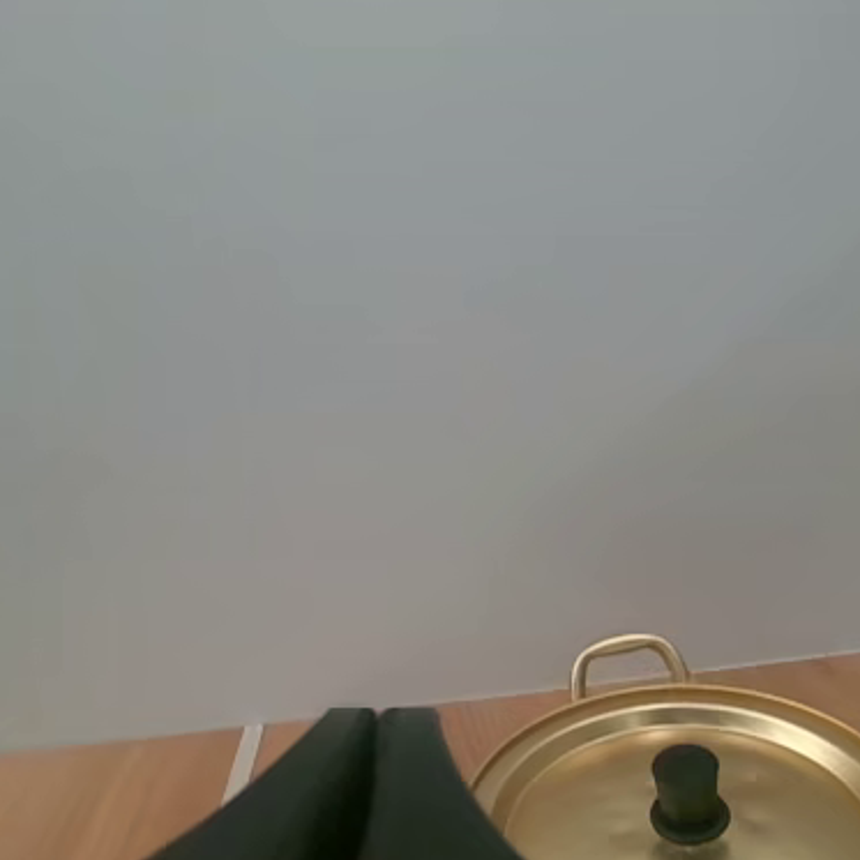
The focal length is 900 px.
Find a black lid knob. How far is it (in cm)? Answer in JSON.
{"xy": [688, 812], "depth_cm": 30.8}
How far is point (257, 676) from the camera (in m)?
0.527
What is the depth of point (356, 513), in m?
0.484
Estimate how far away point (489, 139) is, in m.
0.401
